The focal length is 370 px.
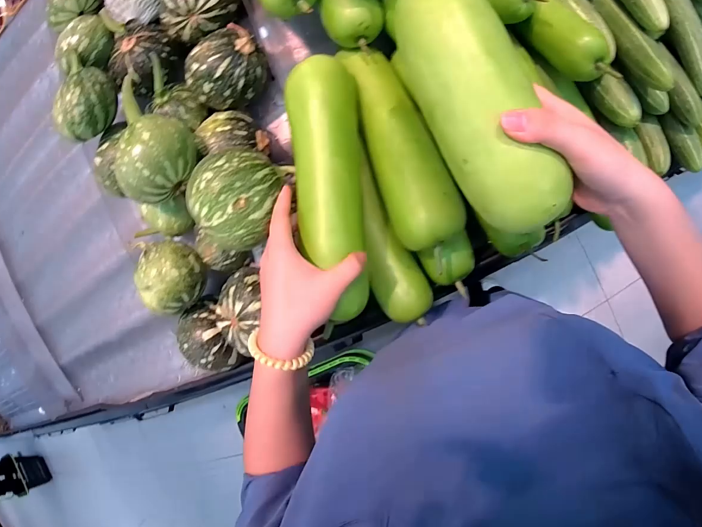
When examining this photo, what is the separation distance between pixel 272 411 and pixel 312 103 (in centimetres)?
29.2

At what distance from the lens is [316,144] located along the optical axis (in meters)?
0.332

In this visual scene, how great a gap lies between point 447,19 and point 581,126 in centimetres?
10.8

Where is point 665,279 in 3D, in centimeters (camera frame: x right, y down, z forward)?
(25.2, 2.3, 21.7)

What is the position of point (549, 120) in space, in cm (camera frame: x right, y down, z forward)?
(11.0, -7.9, 17.2)

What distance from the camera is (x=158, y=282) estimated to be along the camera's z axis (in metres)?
0.395

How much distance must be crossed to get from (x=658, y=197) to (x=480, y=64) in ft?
0.506

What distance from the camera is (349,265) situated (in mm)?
315

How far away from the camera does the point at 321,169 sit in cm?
33.4

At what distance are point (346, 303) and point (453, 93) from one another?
8.18 inches

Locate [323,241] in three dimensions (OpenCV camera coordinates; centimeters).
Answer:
(-2.5, -1.9, 33.5)

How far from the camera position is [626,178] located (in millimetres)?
177

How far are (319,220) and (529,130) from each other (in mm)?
207

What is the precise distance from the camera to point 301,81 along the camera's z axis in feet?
1.068

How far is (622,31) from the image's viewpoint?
0.266 meters

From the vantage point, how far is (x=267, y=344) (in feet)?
1.010

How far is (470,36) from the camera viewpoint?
18.4 centimetres

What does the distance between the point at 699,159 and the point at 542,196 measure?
1.309ft
